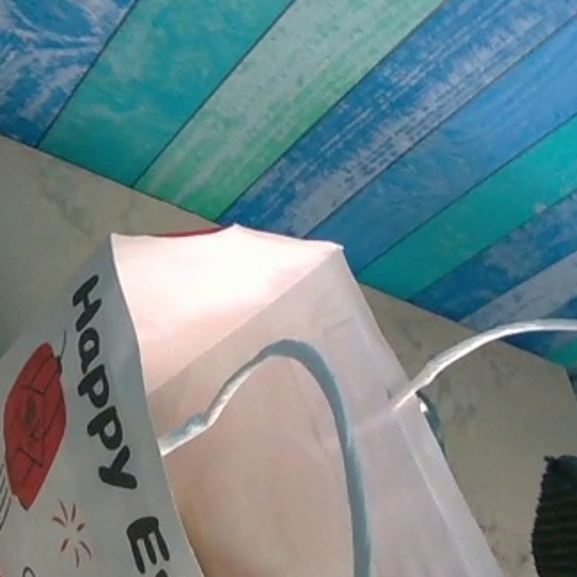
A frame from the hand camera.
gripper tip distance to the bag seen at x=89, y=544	130 millimeters
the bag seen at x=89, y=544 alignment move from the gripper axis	left: 44 millimeters; down: 97 millimeters
